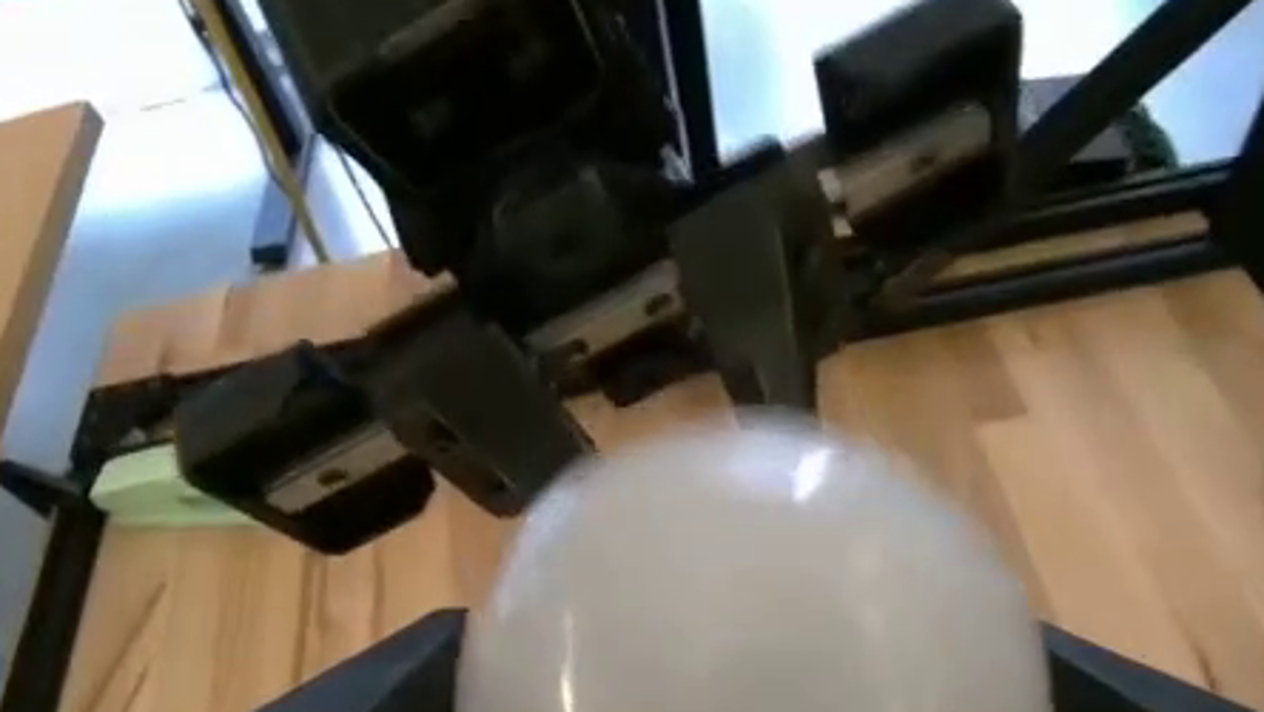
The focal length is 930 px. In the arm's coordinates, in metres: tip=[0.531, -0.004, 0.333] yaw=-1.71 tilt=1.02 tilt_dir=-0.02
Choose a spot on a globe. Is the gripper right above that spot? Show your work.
Globe: pixel (758, 699)
Going straight down, the gripper lands at: (710, 655)
Error right in the picture: about 0.007 m
Error up in the picture: about -0.019 m
Picture right, in the arm's axes = (cos(yaw), sin(yaw)) = (cos(-1.71), sin(-1.71)) = (-0.139, -0.990)
Picture up, in the arm's axes = (-sin(yaw), cos(yaw)) = (0.990, -0.139)
Move = error right * picture right + error up * picture up = 0.007 * (-0.139, -0.990) + (-0.019) * (0.990, -0.139) = (-0.020, -0.004) m
Goal = tip + move = (0.531, -0.004) + (-0.020, -0.004) = (0.511, -0.008) m
Length of the move = sqrt((-0.020)^2 + (-0.004)^2) = 0.02040 m
Lined up (within 0.02 m)? 0.02040 >= 0.02, so no
